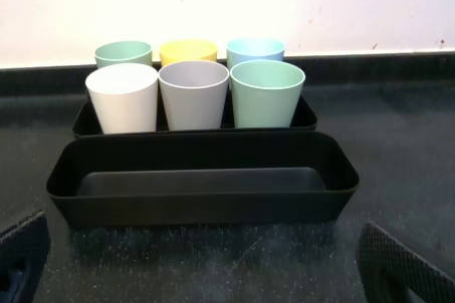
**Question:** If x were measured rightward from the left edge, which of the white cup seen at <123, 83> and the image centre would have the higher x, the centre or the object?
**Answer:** the centre

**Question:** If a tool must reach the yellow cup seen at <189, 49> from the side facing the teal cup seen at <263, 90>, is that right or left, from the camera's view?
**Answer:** right

